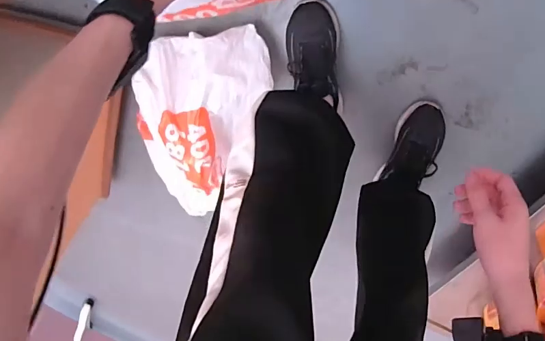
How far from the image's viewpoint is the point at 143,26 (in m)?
0.320

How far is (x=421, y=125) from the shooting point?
80.0 centimetres

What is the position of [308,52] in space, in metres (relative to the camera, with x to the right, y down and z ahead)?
(0.059, -0.216, 0.739)

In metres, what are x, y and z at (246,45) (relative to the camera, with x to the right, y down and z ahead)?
(-0.053, -0.235, 0.763)

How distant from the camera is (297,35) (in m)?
0.746

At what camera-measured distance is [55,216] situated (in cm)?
24.8

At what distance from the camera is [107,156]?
1.026 meters

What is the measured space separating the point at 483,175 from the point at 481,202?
1.86 inches

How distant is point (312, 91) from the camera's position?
72.8 cm

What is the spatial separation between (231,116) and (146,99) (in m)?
0.174

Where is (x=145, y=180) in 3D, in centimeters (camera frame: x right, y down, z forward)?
(-36.7, 1.6, 118.1)

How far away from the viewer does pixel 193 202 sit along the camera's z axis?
1.001 m

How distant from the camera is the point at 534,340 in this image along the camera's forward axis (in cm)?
29.9

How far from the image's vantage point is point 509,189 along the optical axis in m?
0.387
